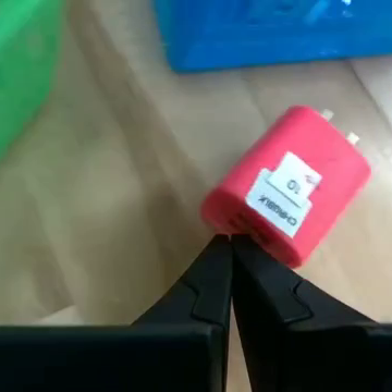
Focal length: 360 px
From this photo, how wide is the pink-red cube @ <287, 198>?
Around 42 mm

